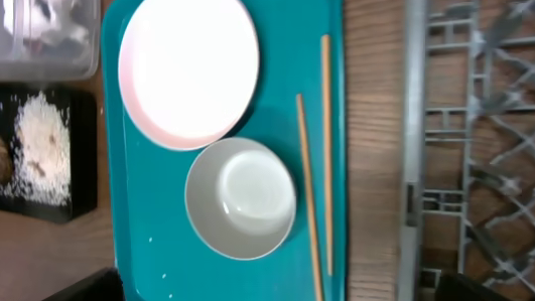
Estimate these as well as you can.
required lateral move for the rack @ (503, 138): Right
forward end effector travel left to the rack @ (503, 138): 18.9cm
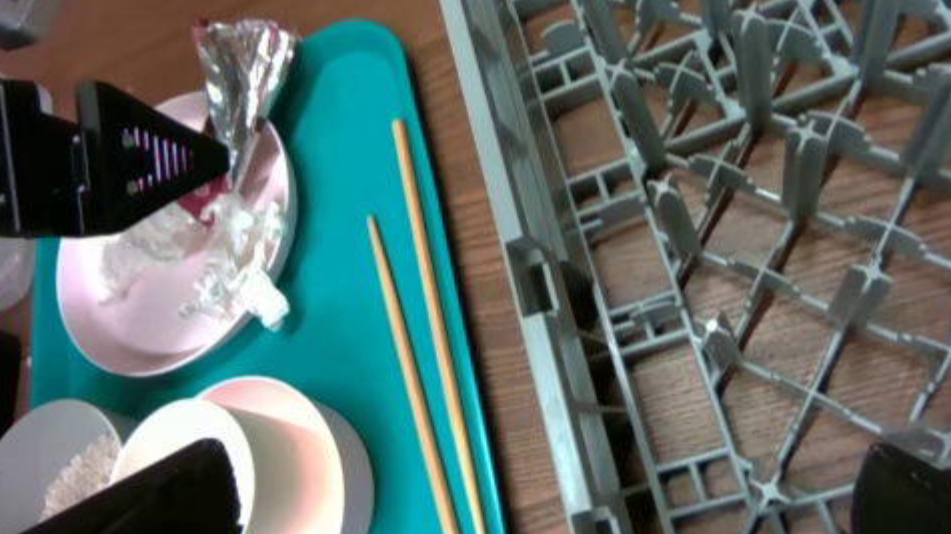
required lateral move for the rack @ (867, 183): Right
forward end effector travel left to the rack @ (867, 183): 20.9cm
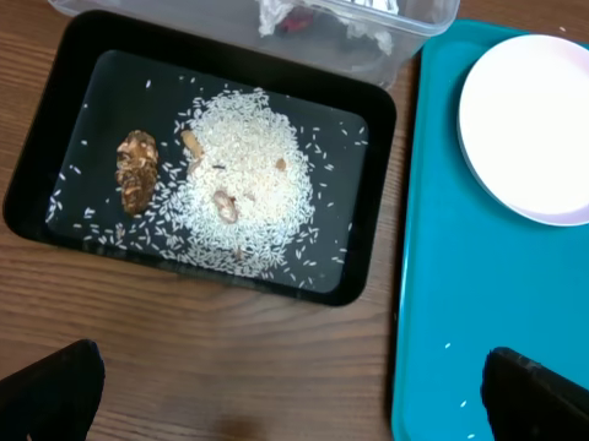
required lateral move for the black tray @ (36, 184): Left
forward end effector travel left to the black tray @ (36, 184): 21.4cm
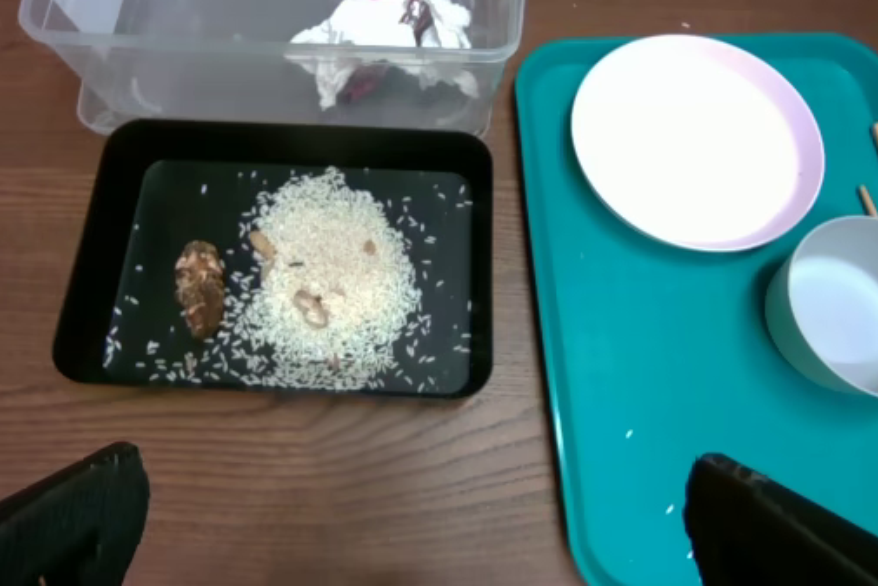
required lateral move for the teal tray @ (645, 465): Right
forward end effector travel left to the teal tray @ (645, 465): 19.9cm
